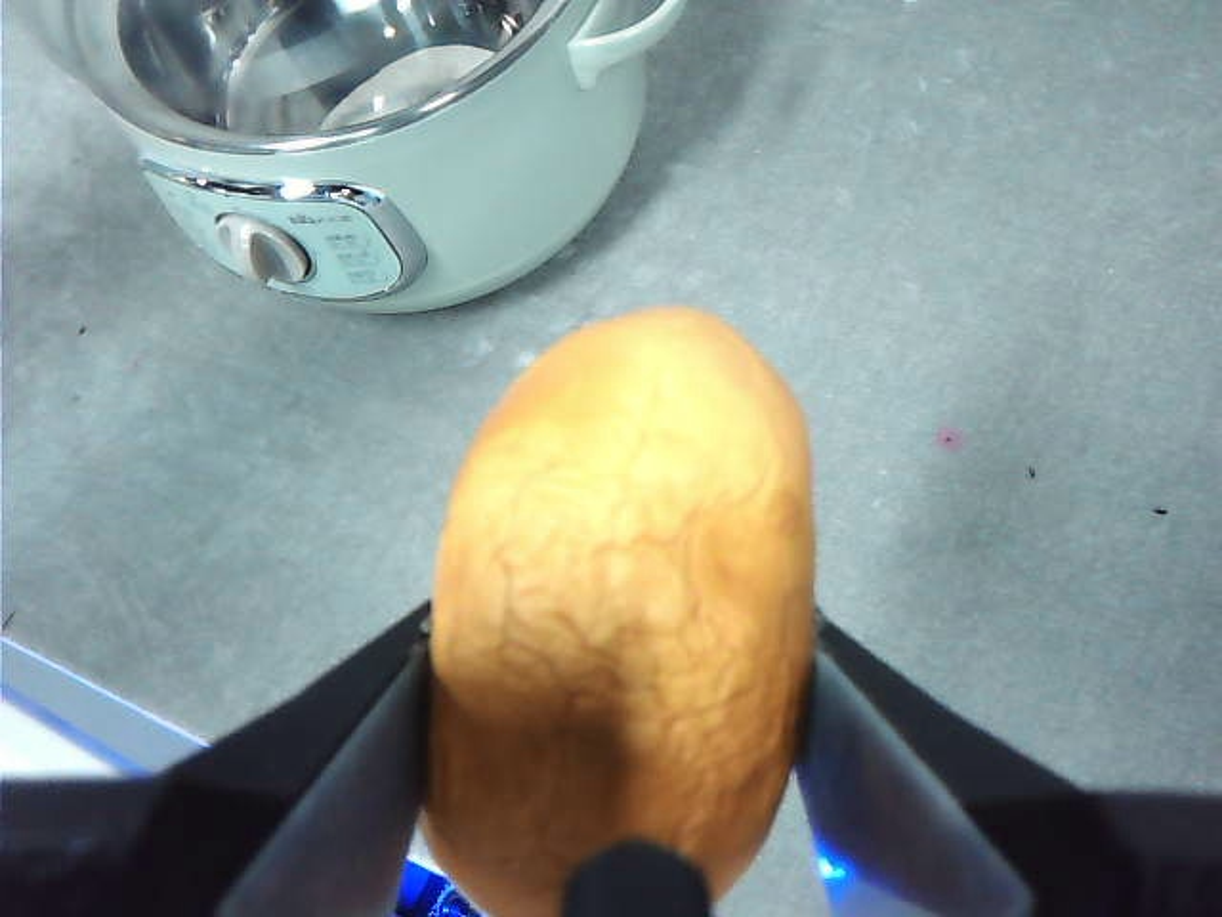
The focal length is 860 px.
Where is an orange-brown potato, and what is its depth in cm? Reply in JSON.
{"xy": [625, 591], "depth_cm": 9.2}
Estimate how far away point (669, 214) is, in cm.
45.1
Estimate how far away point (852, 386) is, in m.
0.40
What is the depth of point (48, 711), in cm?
39.8
